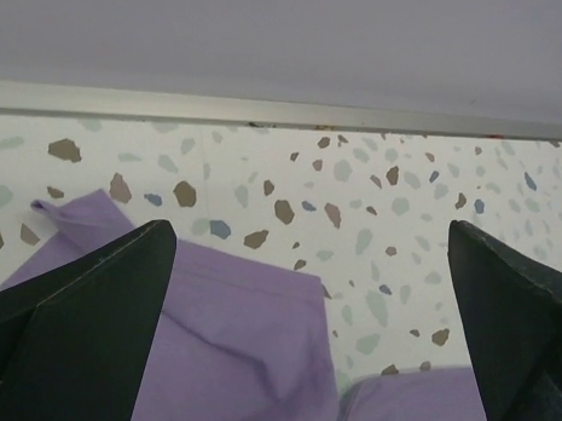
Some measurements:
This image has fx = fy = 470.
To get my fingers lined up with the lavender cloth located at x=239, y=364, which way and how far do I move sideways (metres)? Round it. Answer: About 0.05 m left, I think.
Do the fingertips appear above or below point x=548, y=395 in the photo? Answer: In the photo, the fingertips are above point x=548, y=395.
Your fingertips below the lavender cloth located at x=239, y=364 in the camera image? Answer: No.
